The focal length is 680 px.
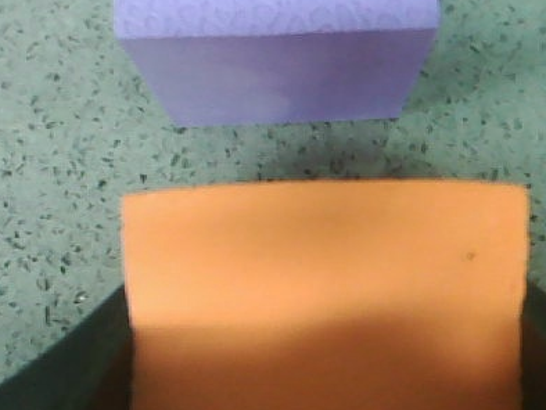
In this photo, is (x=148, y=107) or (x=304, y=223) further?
(x=148, y=107)

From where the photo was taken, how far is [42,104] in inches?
7.33

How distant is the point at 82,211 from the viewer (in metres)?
0.181

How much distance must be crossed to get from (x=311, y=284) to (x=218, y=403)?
0.069ft

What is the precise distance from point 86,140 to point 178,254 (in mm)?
95

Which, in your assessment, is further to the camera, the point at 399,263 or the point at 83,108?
the point at 83,108

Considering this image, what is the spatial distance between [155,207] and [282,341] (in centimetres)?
2.6

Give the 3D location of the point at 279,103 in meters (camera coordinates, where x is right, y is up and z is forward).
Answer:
(0.001, 0.025, 0.164)

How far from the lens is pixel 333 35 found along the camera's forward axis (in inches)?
4.90

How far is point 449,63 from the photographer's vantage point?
182 millimetres

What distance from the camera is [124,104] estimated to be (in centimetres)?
18.5

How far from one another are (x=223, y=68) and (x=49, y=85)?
0.225 ft

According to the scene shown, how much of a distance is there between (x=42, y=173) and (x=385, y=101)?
9.1cm

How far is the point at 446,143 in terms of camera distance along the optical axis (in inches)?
7.03

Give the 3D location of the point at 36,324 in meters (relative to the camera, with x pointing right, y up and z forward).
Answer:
(-0.058, -0.029, 0.177)

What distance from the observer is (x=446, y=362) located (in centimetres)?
9.8

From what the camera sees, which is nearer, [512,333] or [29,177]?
[512,333]

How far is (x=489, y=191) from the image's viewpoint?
9.8 centimetres

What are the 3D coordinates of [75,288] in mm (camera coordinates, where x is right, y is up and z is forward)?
(-49, -21, 178)

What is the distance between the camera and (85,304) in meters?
0.177

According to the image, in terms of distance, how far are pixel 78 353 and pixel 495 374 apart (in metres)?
0.058
